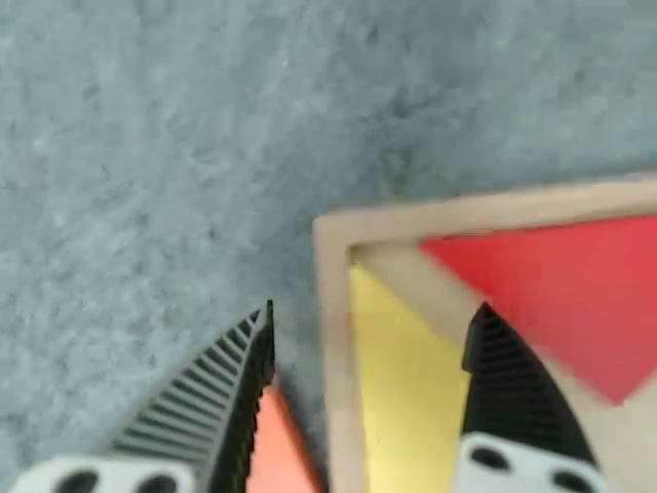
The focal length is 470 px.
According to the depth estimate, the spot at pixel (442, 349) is 0.122 m from the camera.
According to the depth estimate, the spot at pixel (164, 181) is 0.141 m from the camera.
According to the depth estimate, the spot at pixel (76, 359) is 0.148 m from the camera.
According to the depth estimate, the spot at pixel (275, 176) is 0.135 m from the camera.
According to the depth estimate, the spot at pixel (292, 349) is 0.136 m from the camera.
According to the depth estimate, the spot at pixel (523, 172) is 0.123 m from the camera.
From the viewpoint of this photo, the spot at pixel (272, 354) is 0.118 m away.
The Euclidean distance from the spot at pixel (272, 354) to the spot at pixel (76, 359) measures 0.071 m.
